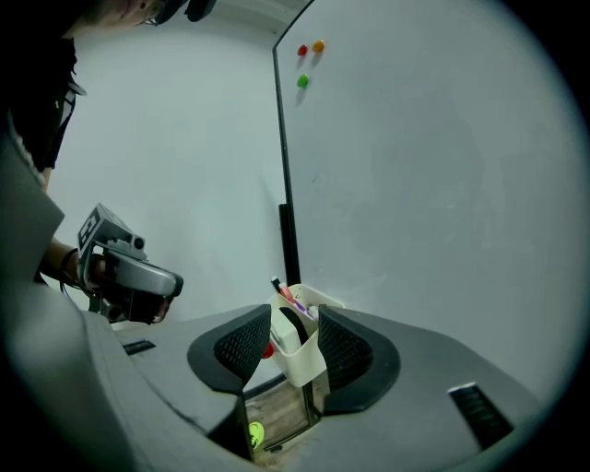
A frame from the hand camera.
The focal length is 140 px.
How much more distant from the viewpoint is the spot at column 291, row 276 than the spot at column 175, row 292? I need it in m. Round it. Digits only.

0.17

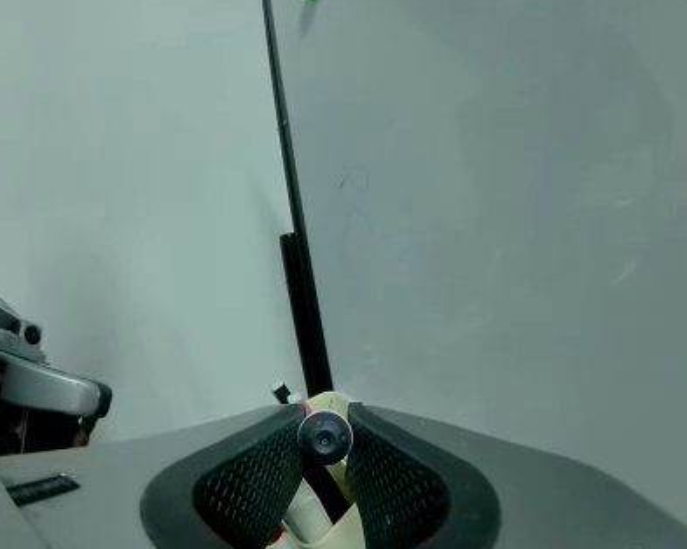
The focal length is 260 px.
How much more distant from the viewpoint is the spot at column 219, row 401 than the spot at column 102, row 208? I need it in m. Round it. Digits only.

0.13

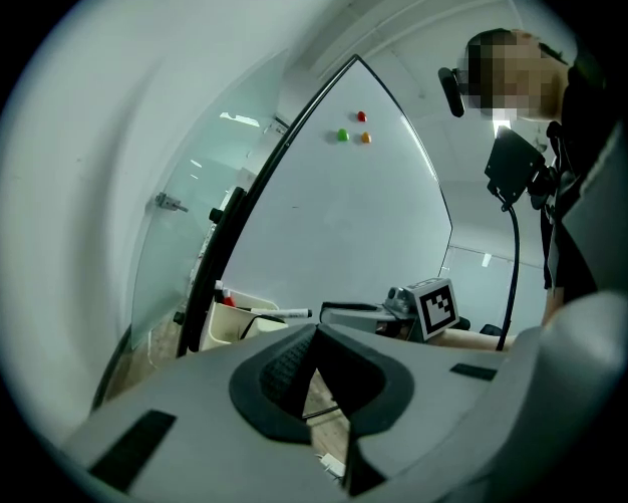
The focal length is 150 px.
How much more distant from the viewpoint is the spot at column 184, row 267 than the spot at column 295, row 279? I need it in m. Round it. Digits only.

0.79

